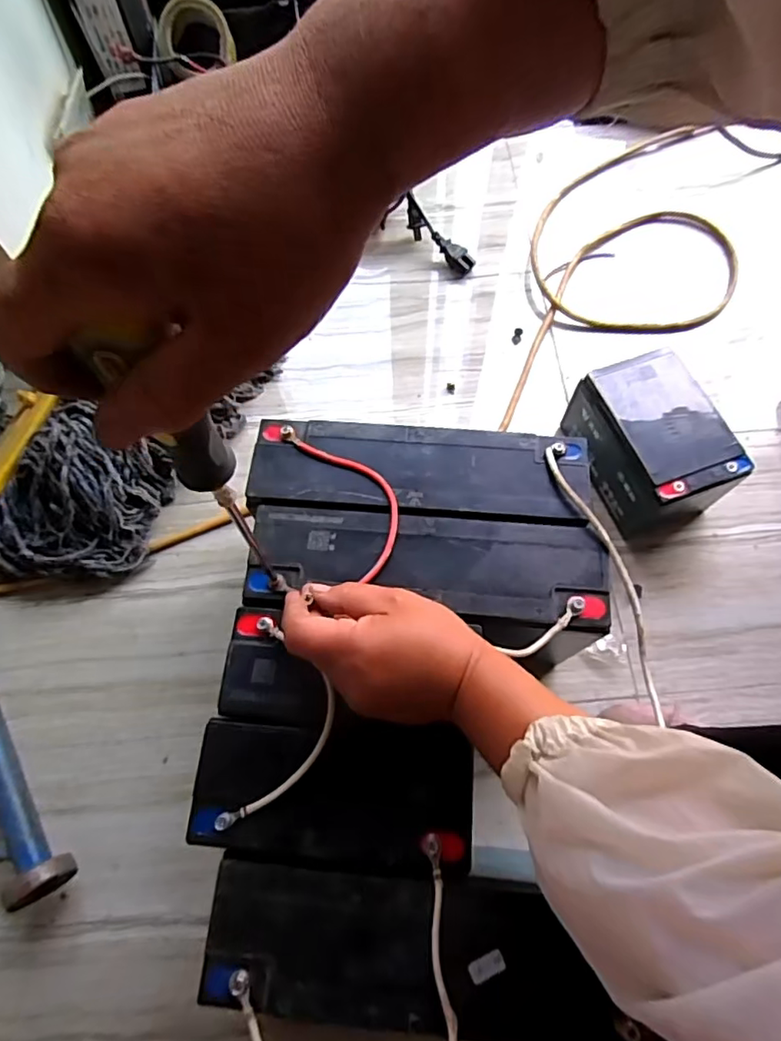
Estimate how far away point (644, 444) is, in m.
0.53
